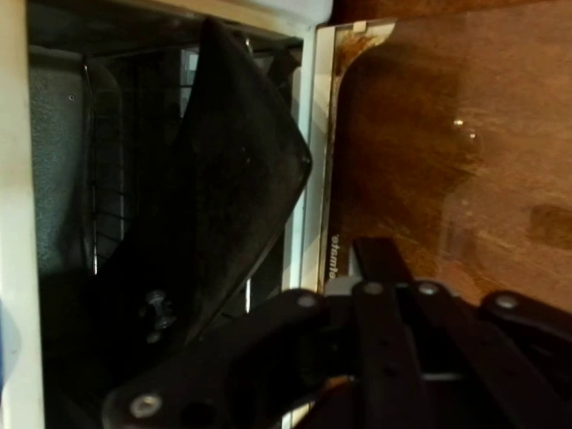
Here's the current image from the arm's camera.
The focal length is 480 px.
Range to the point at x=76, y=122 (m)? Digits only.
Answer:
0.419
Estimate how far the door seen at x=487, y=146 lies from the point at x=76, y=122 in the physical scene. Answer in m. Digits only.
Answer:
0.339
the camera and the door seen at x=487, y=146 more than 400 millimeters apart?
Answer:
no
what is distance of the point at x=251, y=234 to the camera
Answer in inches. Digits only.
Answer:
9.5
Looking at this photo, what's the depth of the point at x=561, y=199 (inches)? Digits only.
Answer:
8.9
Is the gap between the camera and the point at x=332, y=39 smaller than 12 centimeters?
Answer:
no
